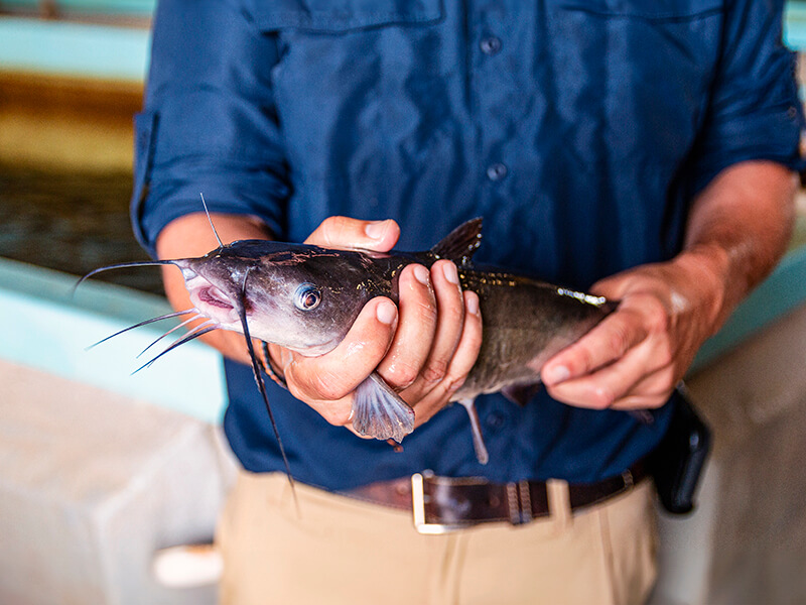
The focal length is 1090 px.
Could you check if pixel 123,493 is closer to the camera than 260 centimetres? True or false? True
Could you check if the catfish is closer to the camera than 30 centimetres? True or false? False
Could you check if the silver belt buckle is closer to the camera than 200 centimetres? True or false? True
